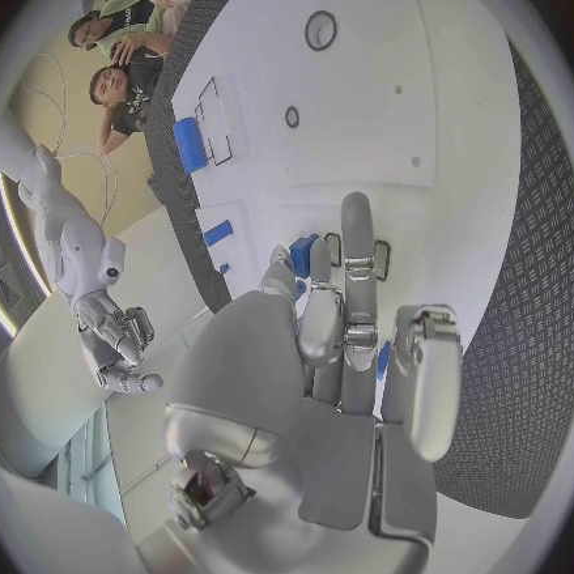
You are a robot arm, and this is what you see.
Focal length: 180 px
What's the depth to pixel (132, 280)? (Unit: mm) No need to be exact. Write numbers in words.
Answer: one thousand eleven millimetres
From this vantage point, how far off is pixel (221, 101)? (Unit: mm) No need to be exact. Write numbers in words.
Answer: one hundred seventeen millimetres
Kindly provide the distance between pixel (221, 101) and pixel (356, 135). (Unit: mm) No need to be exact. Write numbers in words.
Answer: one hundred eighteen millimetres
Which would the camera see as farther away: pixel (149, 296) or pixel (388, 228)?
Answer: pixel (149, 296)
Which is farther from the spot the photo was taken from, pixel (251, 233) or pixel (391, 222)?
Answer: pixel (251, 233)
